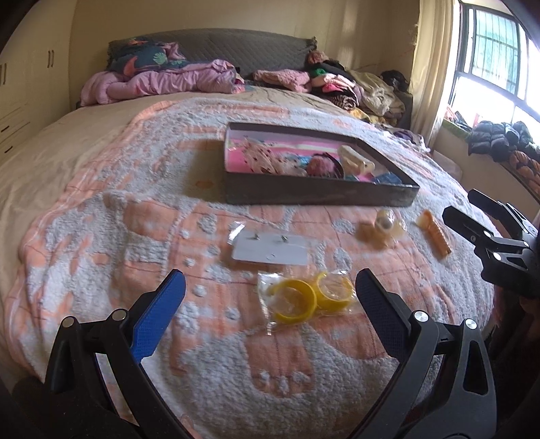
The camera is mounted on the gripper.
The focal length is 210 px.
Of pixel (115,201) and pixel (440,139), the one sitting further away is pixel (440,139).
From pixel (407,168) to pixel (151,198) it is 0.547 m.
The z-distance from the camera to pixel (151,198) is 0.203 m.
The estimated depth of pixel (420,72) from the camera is 1.201 m.
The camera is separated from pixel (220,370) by 0.111 m.
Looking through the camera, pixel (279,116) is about 0.628 m away.
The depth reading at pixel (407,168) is 0.442 m.
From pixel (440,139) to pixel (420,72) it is 0.678 m.
